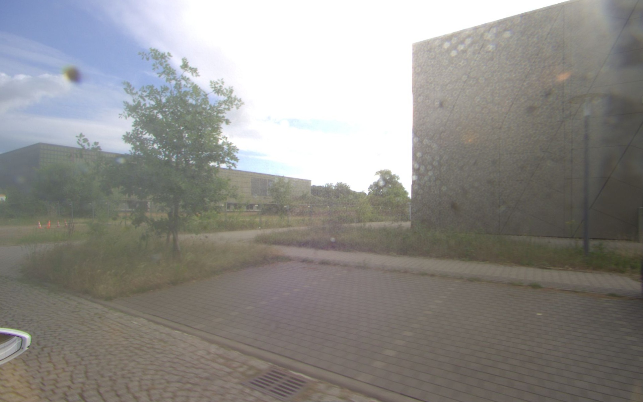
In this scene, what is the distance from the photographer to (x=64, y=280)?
21.7ft

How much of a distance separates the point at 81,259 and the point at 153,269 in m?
2.12

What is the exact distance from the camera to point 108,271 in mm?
6768

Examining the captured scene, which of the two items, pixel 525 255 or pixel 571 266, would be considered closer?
pixel 571 266

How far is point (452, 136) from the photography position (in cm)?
1680

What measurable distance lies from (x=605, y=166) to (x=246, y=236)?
53.4 feet

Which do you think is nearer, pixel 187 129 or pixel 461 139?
pixel 187 129

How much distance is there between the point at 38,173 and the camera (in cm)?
4081

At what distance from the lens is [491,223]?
1575 centimetres

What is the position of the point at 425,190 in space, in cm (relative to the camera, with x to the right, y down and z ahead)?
(551, -86, 1750)

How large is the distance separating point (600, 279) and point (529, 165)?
9265 millimetres

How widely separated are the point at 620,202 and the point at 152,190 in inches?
665

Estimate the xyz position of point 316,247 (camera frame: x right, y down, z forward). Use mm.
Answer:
(-183, 1438, 12143)

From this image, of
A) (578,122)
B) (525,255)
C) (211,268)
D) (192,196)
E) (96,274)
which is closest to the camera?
(96,274)

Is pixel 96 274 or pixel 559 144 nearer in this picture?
pixel 96 274

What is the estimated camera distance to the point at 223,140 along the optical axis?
354 inches

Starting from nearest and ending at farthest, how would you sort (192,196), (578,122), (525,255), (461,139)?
(525,255), (192,196), (578,122), (461,139)

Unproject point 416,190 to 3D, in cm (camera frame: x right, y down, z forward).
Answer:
(511, -86, 1774)

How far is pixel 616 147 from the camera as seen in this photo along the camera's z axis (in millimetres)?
13335

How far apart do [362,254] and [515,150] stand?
9.90 meters

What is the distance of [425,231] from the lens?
1155 cm

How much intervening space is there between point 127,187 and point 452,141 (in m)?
14.6

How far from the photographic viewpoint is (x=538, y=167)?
14.8 meters
